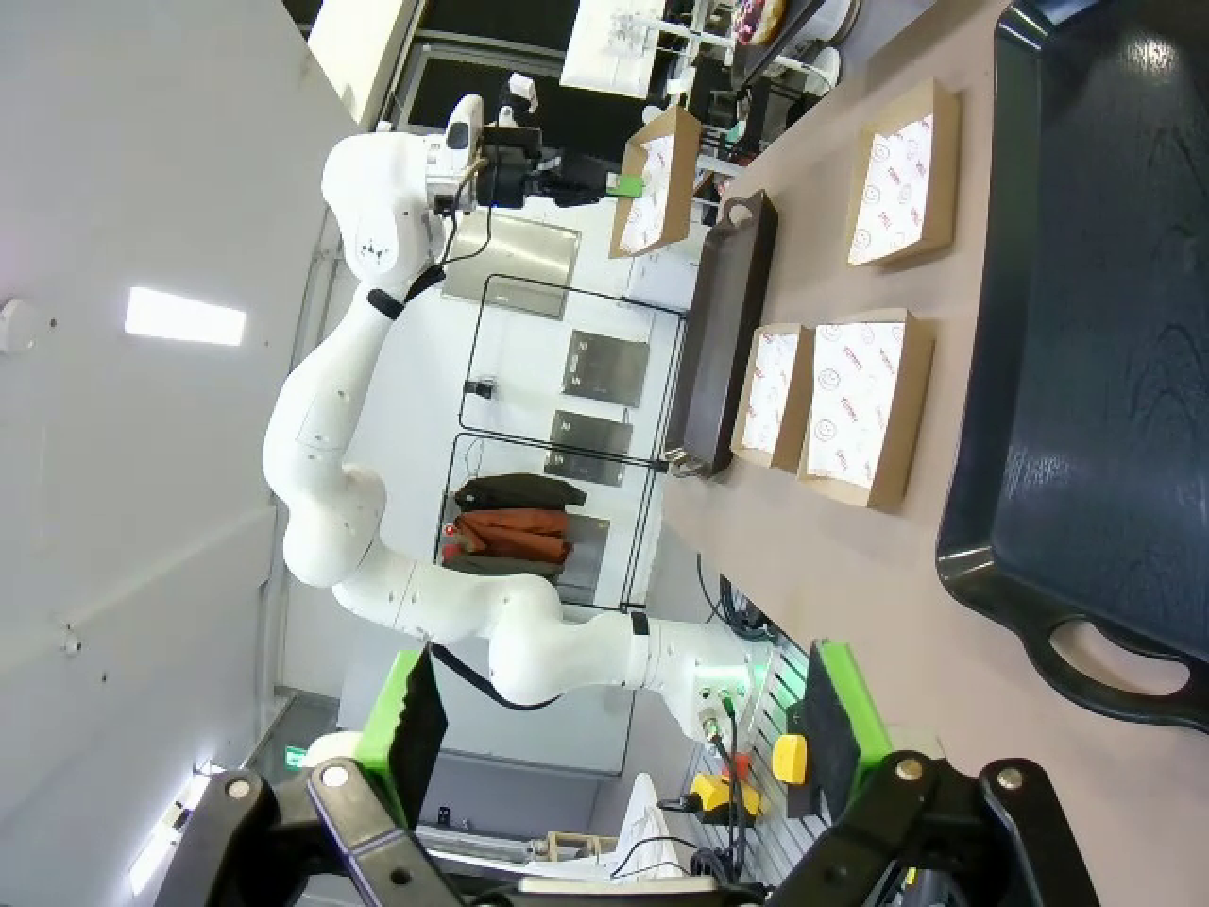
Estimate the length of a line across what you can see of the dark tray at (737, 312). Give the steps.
True size ~ 39.9 cm
Opposite edges: (691, 472), (749, 197)
Size in the image = sqrt((749 - 691)**2 + (472 - 197)**2) = 281 px
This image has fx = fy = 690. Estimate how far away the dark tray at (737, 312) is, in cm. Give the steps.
Depth = focal length * true size / size in the image = 690 * 39.9 / 281 = 98.0 cm
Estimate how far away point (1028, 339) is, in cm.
33.8
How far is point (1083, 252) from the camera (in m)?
0.295
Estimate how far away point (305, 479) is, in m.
0.737
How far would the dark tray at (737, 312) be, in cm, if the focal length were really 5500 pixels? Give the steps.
Depth = focal length * true size / size in the image = 5500 * 39.9 / 281 = 781.0 cm
